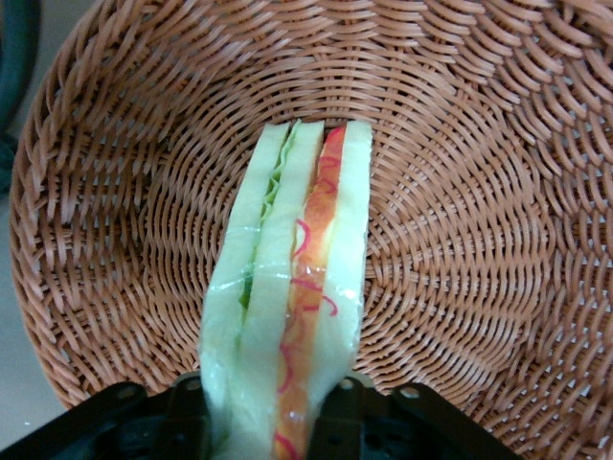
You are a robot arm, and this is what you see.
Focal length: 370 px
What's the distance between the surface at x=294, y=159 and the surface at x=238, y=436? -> 10.1 cm
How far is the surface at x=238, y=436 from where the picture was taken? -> 9.8 cm
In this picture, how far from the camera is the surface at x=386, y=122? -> 17.9 cm
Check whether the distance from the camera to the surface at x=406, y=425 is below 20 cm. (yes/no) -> yes
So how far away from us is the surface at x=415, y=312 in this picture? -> 19.5 cm
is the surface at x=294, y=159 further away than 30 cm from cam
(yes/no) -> no
